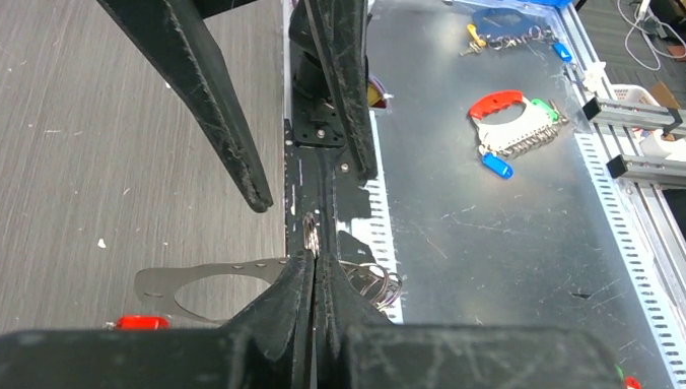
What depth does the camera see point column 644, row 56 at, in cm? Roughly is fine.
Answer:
253 cm.
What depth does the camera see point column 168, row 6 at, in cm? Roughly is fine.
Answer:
11 cm.
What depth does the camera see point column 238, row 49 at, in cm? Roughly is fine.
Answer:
62 cm.
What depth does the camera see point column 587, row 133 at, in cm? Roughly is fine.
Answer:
72 cm.
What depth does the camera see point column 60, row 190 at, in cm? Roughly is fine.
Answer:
45 cm.
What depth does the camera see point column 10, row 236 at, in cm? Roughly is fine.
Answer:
41 cm.
